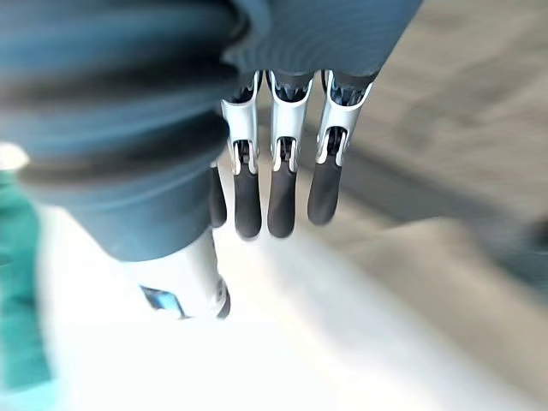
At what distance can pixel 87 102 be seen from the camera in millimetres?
43

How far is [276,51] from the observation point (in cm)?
5.8

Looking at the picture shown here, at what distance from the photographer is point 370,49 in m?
0.063

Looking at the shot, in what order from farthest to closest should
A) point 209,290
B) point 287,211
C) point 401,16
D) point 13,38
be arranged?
point 287,211 > point 209,290 > point 401,16 > point 13,38

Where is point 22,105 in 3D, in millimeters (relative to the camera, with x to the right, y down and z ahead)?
(-40, -18, 42)

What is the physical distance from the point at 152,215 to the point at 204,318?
48 millimetres

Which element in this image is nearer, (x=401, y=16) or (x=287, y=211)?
(x=401, y=16)

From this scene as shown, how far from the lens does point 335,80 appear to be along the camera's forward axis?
9.6 centimetres

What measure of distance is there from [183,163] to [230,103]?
6.3 cm

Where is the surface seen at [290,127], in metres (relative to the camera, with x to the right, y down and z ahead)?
(0.011, -0.041, 0.121)

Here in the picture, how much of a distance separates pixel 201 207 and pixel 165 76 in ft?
0.114

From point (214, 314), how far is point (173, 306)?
0.015m

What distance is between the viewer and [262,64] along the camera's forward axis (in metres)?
0.060

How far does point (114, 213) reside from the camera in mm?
62

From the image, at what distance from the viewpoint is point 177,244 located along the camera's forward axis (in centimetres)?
7.3

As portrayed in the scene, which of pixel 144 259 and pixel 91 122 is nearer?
pixel 91 122

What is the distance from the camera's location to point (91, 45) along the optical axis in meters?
0.039

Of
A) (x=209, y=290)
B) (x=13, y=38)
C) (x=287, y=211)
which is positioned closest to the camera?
(x=13, y=38)

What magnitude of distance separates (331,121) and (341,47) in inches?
2.04

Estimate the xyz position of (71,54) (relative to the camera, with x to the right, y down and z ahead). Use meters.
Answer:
(-0.030, -0.025, 0.039)

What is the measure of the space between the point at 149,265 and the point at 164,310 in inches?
0.82

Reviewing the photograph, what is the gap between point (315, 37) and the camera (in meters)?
0.057

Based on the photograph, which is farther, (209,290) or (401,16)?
(209,290)
